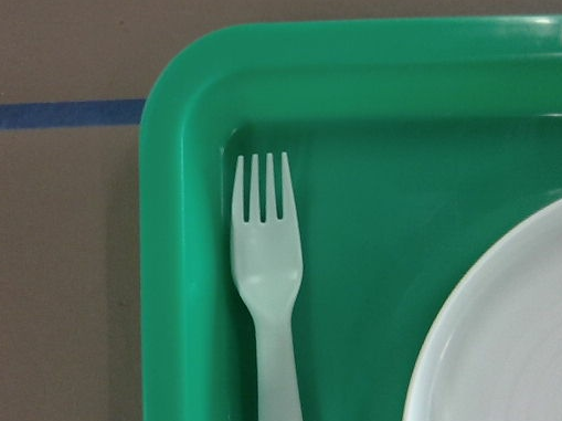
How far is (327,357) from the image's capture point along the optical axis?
183 mm

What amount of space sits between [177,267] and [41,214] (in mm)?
76

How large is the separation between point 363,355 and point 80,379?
11.0 centimetres

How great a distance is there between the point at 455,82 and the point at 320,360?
4.12 inches

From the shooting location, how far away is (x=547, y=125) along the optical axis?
190 millimetres

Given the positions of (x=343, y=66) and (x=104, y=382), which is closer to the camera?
(x=343, y=66)

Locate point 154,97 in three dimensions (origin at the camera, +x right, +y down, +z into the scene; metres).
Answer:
(-0.040, -0.035, 0.162)

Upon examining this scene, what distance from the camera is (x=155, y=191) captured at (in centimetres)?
16.0

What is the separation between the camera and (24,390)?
0.195 metres

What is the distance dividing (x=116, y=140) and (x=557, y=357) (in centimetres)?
17.9

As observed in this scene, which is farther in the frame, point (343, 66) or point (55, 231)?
point (55, 231)

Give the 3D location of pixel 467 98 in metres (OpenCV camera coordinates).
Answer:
(0.063, -0.038, 0.179)

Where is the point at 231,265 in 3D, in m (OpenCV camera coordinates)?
(-0.018, 0.020, 0.187)

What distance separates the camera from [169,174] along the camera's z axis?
16.1 centimetres

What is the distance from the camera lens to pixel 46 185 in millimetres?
200

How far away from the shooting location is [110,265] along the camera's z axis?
0.650 feet

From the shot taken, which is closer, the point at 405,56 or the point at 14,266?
the point at 405,56

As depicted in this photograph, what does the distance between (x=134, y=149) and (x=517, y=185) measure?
0.472 ft

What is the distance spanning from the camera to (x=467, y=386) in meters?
0.177

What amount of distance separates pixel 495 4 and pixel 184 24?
4.67 inches

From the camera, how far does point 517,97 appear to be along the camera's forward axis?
0.180 meters
